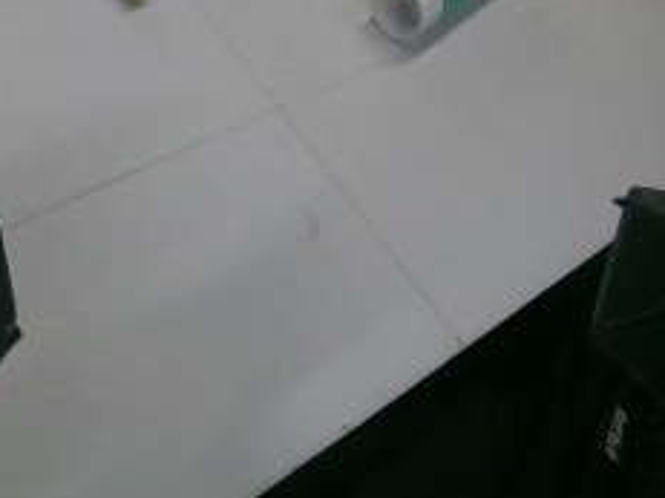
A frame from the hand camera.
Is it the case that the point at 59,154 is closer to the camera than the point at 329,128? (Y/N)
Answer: Y
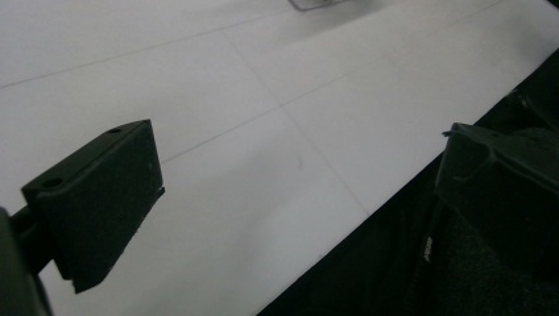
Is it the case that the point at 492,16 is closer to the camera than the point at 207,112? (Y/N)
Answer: N
